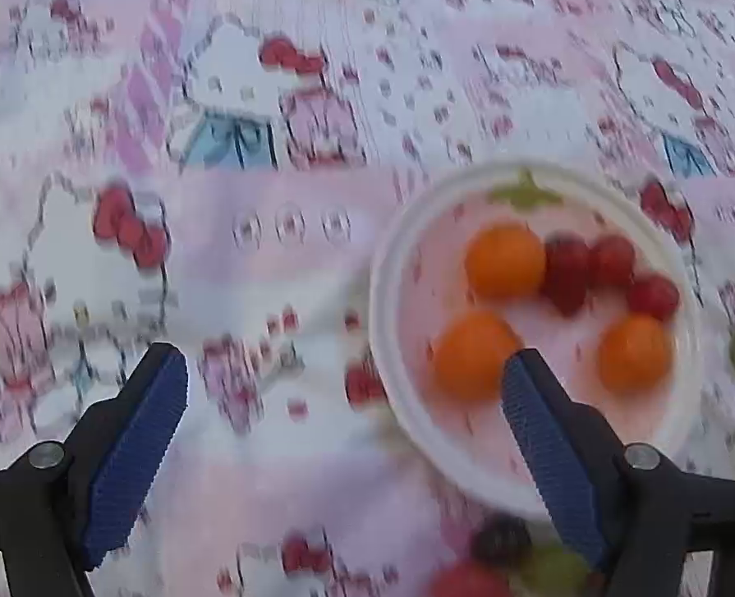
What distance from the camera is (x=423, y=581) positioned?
0.200 meters

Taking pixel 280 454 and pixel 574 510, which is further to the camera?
pixel 280 454

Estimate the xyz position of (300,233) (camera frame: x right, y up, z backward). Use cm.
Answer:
(-3.3, 3.2, -24.9)

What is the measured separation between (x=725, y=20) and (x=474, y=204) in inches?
18.88

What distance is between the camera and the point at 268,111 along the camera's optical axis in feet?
0.857

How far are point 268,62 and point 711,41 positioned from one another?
18.16 inches

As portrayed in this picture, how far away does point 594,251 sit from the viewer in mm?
267

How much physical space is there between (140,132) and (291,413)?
164mm

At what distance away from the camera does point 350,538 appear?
7.85 inches

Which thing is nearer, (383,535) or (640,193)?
(383,535)

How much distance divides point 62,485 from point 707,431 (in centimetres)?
31.1

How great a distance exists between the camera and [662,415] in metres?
0.240

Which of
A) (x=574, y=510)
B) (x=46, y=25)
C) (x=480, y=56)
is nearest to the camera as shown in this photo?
(x=574, y=510)

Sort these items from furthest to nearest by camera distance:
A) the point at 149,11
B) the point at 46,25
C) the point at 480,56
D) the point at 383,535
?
1. the point at 480,56
2. the point at 149,11
3. the point at 46,25
4. the point at 383,535

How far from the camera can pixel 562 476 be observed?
8.4 cm

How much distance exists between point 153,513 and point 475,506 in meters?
0.140

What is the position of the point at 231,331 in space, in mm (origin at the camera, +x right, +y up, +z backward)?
(-64, -17, -235)

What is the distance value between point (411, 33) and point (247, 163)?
0.567 feet

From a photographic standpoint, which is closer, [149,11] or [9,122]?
[9,122]

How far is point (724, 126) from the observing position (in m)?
0.335

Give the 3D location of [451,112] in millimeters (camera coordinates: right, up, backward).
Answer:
(53, 114, -296)

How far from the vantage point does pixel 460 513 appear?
21.4 cm

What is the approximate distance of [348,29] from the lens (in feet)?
1.031
